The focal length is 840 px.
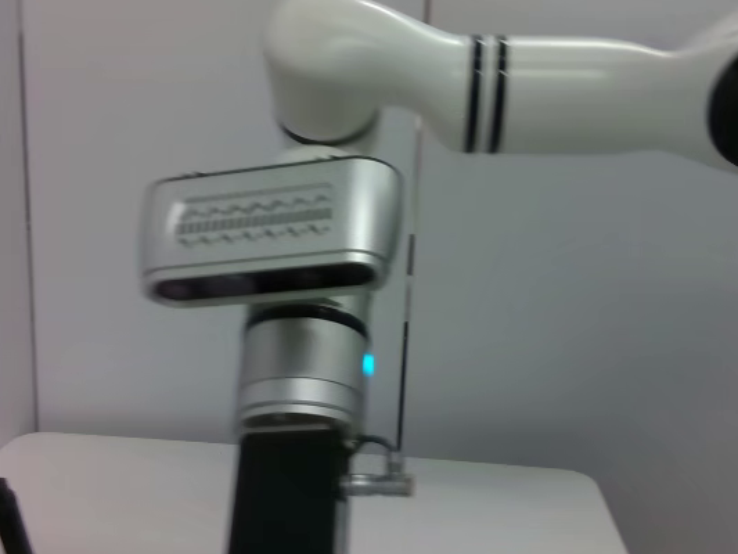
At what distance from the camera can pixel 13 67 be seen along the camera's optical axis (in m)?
0.811

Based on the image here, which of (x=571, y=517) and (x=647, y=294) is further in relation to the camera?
(x=647, y=294)

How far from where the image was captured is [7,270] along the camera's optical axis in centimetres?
82.1

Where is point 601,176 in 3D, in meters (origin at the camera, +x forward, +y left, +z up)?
(0.847, -0.228, 0.099)

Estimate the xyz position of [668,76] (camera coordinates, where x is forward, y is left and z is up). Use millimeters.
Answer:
(410, -141, 94)

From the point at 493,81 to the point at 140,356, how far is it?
57.9 cm

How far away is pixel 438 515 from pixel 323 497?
1.273ft

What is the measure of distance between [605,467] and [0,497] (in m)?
0.625

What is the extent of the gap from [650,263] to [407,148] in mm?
269

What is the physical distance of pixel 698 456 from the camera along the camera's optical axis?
35.44 inches

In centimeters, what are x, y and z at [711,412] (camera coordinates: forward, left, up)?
(89.1, -35.4, -14.1)

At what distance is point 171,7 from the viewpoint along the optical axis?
2.679ft

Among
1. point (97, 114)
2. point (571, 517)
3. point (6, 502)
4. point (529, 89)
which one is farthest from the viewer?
point (97, 114)

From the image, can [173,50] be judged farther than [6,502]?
Yes

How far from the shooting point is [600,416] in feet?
2.927

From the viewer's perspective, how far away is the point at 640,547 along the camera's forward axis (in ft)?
3.019

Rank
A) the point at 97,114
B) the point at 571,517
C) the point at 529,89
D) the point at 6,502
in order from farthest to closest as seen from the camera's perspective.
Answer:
the point at 97,114
the point at 571,517
the point at 6,502
the point at 529,89

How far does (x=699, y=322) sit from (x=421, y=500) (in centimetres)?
34.9

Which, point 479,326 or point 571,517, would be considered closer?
point 571,517

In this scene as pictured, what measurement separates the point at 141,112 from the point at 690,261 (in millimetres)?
564

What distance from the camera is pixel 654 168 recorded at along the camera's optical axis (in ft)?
2.771

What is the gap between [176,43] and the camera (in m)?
0.823

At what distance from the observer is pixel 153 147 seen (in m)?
0.841
